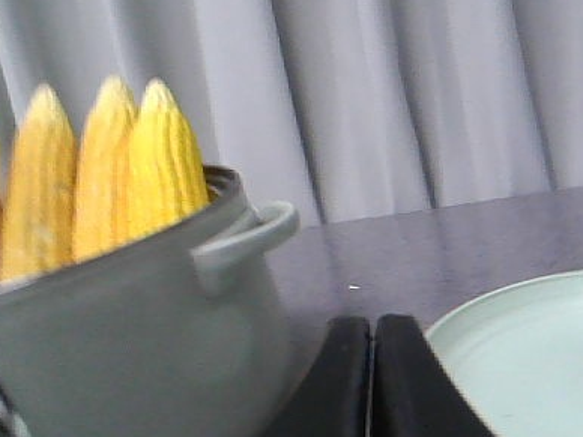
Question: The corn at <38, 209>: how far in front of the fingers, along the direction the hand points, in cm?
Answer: It's 32.5 cm.

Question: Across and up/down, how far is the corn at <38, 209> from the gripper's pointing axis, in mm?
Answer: Move 200 mm to the left and 107 mm down.

